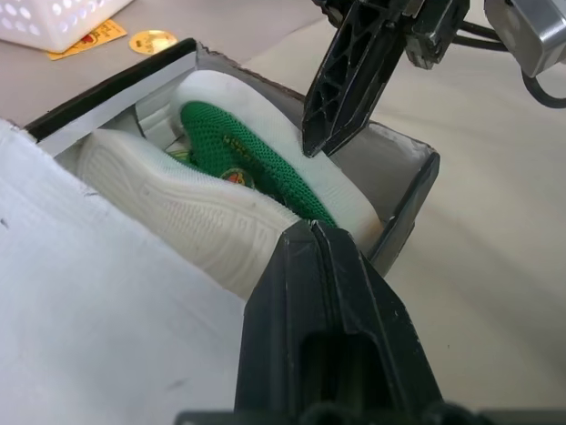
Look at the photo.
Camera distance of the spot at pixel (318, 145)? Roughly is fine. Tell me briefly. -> The camera is separated from the spot at pixel (318, 145) by 20 cm.
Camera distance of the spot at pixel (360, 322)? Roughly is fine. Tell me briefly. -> The camera is separated from the spot at pixel (360, 322) by 6 cm.
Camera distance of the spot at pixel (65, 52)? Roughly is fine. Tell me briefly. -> The camera is separated from the spot at pixel (65, 52) by 34 cm.
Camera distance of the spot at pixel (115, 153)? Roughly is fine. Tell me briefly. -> The camera is separated from the spot at pixel (115, 153) by 18 cm.
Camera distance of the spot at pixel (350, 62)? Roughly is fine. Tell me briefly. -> The camera is separated from the spot at pixel (350, 62) by 17 cm.
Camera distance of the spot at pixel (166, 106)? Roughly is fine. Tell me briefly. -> The camera is separated from the spot at pixel (166, 106) by 21 cm.
